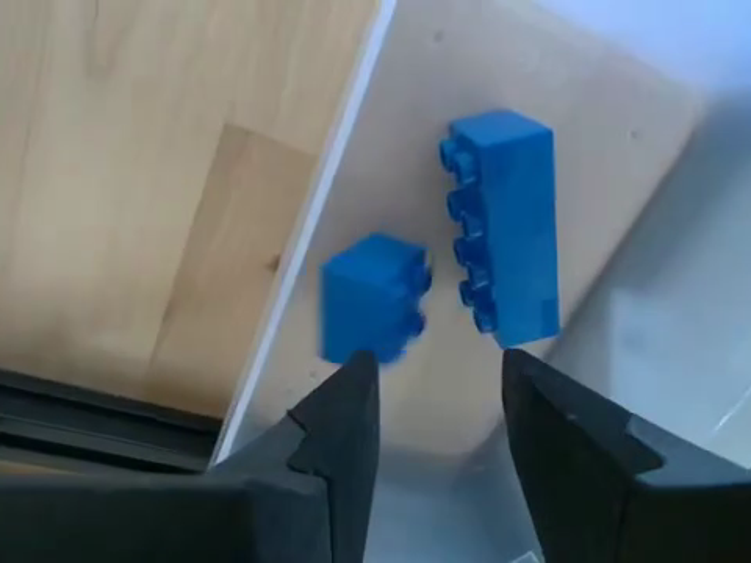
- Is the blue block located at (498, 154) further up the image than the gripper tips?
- Yes.
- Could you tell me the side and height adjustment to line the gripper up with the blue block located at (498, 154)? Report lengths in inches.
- Correction is 0.8 inches right and 1.7 inches up.
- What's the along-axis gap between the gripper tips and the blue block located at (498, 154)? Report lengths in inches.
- 1.7 inches along the approach axis.
